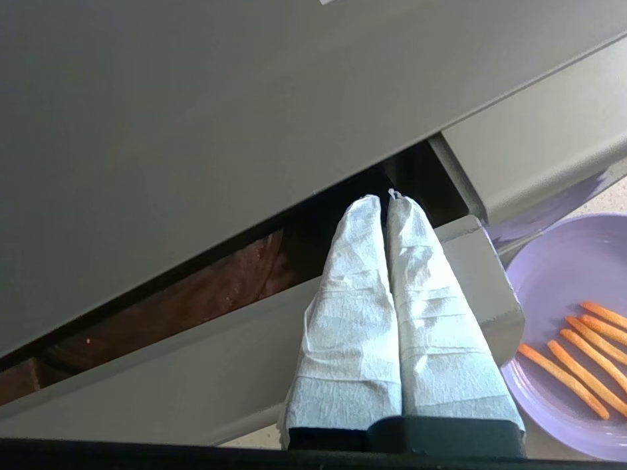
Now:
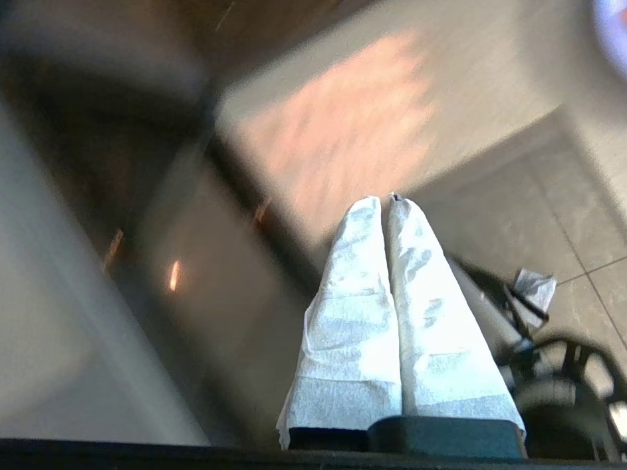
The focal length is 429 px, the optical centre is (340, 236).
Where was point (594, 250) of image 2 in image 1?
out of view
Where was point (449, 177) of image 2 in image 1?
out of view
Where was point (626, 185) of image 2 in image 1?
out of view
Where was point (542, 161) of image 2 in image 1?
out of view
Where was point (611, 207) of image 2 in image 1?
out of view
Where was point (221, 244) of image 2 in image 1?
out of view
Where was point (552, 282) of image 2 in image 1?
out of view
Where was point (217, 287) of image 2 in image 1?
out of view
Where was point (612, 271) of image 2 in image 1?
out of view
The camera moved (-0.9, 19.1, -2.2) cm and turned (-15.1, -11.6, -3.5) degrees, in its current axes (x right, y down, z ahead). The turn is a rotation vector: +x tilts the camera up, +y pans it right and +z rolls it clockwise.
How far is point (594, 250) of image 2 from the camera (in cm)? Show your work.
Same point in image 1: out of view, so can't triangulate
Estimated depth ≈ 39.0 cm
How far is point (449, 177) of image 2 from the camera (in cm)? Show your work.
Same point in image 1: out of view, so can't triangulate
Estimated depth ≈ 42.8 cm
